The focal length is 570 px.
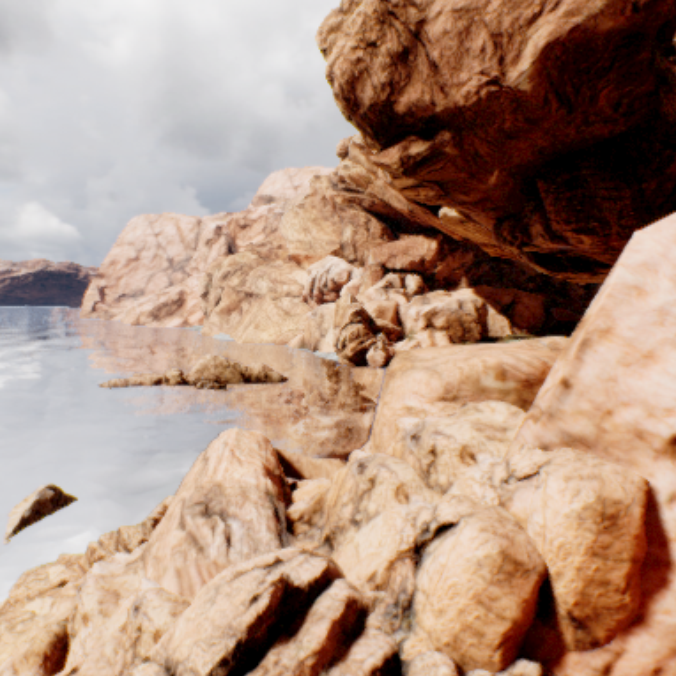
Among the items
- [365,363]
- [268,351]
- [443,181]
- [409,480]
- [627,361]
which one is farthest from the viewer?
[268,351]

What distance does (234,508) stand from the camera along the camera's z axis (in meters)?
10.8

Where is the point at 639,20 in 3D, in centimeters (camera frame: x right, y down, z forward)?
(1570, -1692, 3150)

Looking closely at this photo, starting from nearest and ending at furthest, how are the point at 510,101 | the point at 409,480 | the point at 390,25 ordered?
the point at 409,480
the point at 510,101
the point at 390,25

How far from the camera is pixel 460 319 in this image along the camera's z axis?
69.8 meters

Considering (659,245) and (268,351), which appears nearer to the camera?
(659,245)

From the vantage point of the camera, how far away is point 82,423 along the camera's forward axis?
35185mm

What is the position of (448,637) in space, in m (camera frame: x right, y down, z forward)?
(1.38, 3.92, 8.06)

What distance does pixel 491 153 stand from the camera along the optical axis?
1517 inches

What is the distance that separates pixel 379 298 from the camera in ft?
244

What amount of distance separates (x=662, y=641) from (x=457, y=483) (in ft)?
10.3

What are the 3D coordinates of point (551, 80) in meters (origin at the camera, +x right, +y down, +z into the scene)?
(11.76, -14.60, 33.03)

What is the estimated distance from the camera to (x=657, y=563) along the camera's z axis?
27.6 feet

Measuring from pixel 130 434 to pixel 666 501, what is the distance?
30516 mm

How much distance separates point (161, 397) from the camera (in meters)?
44.7

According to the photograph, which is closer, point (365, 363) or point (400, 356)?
point (400, 356)

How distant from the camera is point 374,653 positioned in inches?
319

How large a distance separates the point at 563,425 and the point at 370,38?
3643 centimetres

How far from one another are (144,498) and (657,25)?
35.4m

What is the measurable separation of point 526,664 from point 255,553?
14.7 ft

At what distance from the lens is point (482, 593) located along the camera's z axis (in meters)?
8.03

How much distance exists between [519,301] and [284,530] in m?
67.5

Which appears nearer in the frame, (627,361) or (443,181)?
(627,361)
